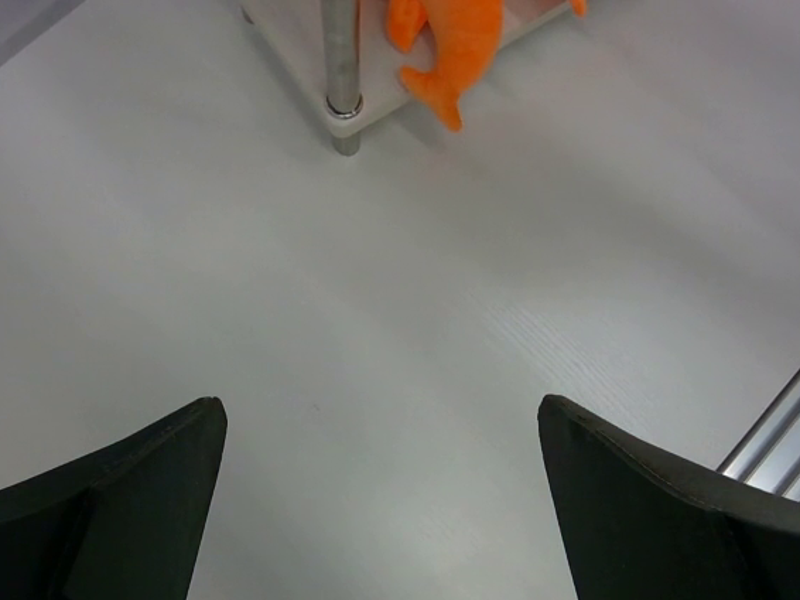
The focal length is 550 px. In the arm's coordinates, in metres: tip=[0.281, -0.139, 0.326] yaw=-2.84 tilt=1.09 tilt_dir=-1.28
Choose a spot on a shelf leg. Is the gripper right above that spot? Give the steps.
Shelf leg: at (342, 55)
Spot straight below the gripper: (378, 447)
Offset right in the image ≈ -0.023 m
Offset up in the image ≈ 0.251 m
Image right, in the arm's axes = (cos(yaw), sin(yaw)) = (cos(-2.84), sin(-2.84)) = (-0.955, -0.297)
Image up, in the arm's axes = (-sin(yaw), cos(yaw)) = (0.297, -0.955)
Move = offset right × image right + offset up × image up = -0.023 × (-0.955, -0.297) + 0.251 × (0.297, -0.955) = (0.097, -0.233) m
New position = tip + move = (0.281, -0.139) + (0.097, -0.233) = (0.378, -0.372) m
Distance to move = √(0.097² + (-0.233)²) = 0.252 m
Lined up (within 0.02 m)? 0.252 ≥ 0.02, so no
